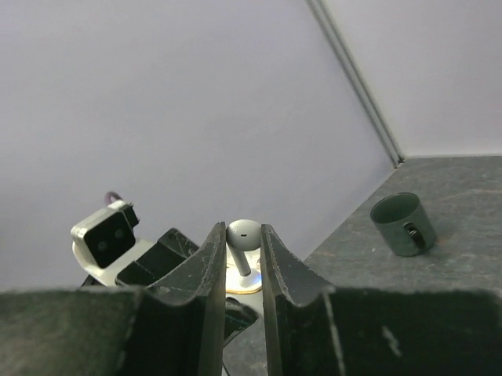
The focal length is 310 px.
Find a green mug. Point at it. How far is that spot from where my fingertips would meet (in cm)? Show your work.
Where the fingertips would meet: at (245, 231), depth ~ 14.9 cm
Green mug: at (403, 226), depth ~ 51.9 cm
Forward = object depth - fingertip depth = 51.9 - 14.9 = 37.0 cm
Right of the fingertips ~ 26.4 cm
Down from the fingertips ~ 4.4 cm
Total distance = sqrt(forward**2 + right**2 + down**2) = sqrt(37.0**2 + 26.4**2 + 4.4**2) = 45.7 cm
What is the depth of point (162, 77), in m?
0.668
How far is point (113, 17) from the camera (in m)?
0.623
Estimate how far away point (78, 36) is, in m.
0.604
